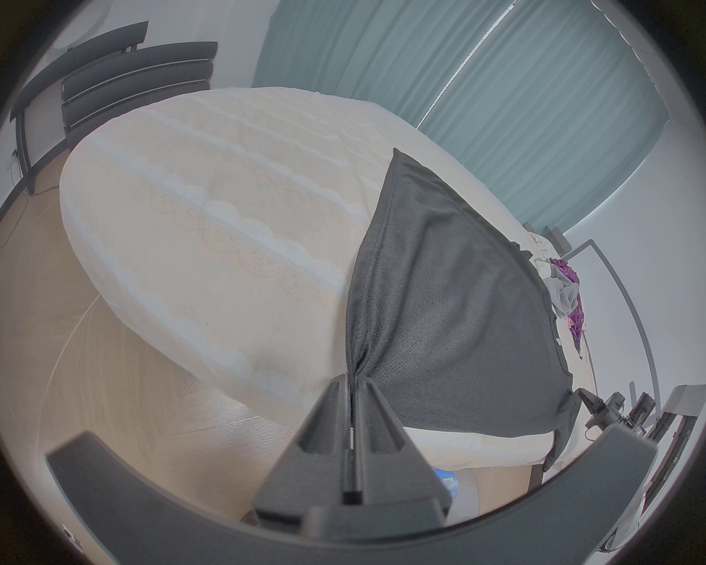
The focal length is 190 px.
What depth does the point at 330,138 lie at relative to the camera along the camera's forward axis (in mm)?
251

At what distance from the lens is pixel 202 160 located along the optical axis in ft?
0.404

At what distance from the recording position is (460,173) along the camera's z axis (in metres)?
0.680

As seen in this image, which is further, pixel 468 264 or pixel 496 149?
pixel 496 149

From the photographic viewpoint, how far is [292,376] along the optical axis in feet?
0.315

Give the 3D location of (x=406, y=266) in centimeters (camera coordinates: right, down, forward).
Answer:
(4.6, -1.4, 16.0)

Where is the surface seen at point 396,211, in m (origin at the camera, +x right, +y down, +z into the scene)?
(0.047, -0.078, 0.199)

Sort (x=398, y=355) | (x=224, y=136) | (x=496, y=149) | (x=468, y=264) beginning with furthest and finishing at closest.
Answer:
(x=496, y=149) → (x=468, y=264) → (x=224, y=136) → (x=398, y=355)

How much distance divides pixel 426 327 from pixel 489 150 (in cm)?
177.9

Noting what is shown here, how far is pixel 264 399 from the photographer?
0.315ft

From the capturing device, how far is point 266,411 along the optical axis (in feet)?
0.328

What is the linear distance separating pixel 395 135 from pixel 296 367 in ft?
2.080

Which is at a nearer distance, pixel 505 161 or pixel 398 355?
pixel 398 355

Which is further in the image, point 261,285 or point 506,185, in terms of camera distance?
point 506,185

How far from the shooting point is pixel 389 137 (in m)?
0.421

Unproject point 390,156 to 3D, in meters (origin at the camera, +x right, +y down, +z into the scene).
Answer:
(0.072, -0.242, 0.322)

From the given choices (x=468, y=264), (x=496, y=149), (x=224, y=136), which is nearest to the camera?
(x=224, y=136)

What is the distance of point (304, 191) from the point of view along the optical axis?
0.516 feet

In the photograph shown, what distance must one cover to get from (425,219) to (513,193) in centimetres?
182.9

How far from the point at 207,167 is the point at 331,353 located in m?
0.180

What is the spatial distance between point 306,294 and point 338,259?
0.038 meters

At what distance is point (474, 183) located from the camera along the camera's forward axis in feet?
2.448

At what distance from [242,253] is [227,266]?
13 mm
